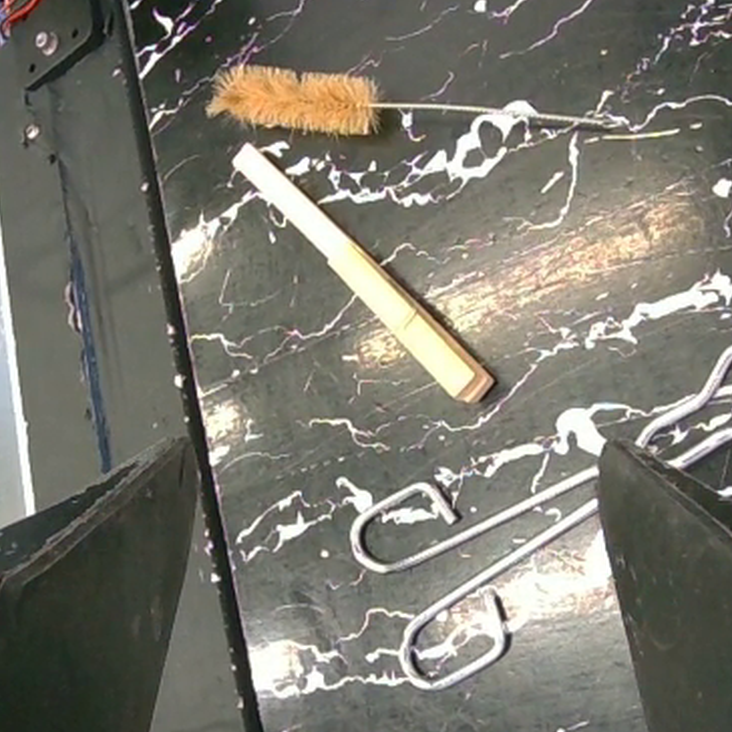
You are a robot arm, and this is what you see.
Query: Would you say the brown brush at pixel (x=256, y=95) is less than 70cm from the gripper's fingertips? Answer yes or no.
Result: Yes.
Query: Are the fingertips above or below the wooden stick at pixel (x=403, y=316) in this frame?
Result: Below.
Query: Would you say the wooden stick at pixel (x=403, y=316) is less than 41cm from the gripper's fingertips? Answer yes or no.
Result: Yes.
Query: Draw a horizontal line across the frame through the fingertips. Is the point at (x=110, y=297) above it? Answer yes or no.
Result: Yes.
